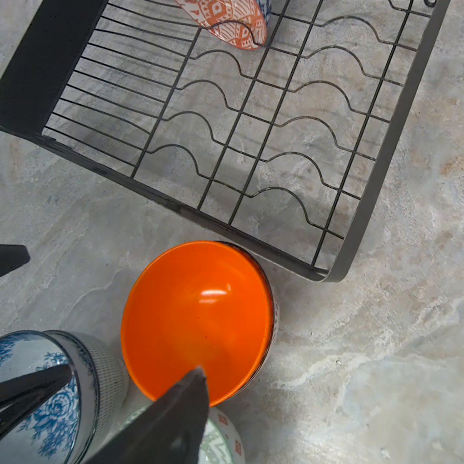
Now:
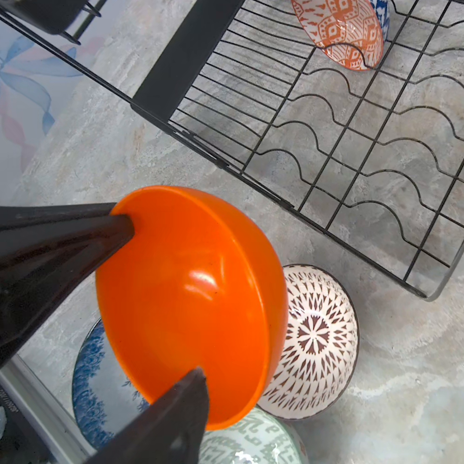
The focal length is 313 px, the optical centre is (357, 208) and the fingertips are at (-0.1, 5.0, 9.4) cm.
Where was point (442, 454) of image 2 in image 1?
[367, 428]
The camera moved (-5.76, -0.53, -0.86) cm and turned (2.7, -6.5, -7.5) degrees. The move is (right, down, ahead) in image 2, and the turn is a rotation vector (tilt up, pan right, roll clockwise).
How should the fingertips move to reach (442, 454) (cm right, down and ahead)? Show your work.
Match in image 1: (367, 428)
Lens distortion: small
Without the rotation = (367, 428) rotated by (-2.7, 6.5, 7.5) degrees = (373, 454)
Disparity in x = 373 - 442 = -69 px
Pixels from centre = 373 - 357 = 16 px
Depth = (focal length · move right - pixels from centre · move ahead) / disparity = (313 · (-5.76) - 16 · (-0.86)) / (-69) = (-1802.88 - (-13.76)) / (-69) = -1789.12 / (-69) = 25.9 cm
Right of the camera ≈ 7.2 cm
Down from the camera ≈ 19.1 cm
From the fingertips = (right, down, depth) - fingertips = (7.2, 19.1, 25.9) - (-0.1, 5.0, 9.4) = (7.3, 14.1, 16.5) cm
Between the fingers? no
